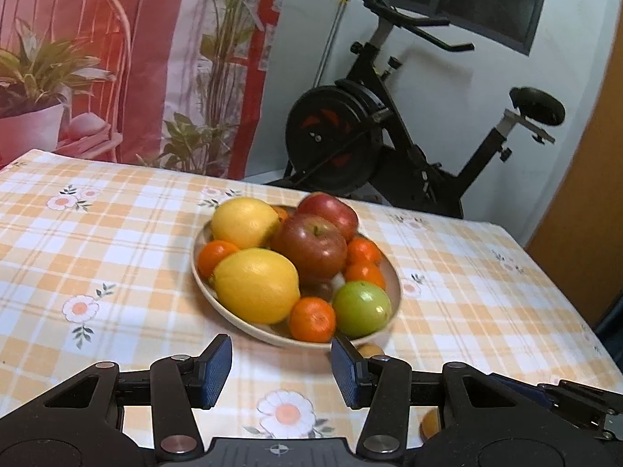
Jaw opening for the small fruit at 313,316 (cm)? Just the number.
3.4
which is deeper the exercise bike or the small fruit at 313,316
exercise bike
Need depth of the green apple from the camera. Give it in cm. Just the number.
25.6
